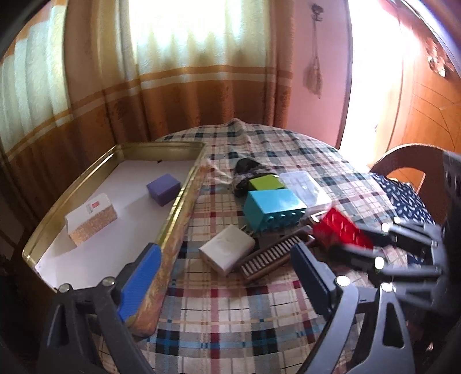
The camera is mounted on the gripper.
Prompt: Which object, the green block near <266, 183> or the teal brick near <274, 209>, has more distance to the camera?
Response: green block

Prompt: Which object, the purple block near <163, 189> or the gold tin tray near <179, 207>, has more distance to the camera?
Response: purple block

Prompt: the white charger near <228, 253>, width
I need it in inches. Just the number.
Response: 1.9

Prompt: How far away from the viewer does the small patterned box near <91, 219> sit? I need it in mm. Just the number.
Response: 177

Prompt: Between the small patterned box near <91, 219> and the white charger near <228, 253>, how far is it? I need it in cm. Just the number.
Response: 17.7

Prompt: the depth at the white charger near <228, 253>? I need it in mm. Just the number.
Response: 163

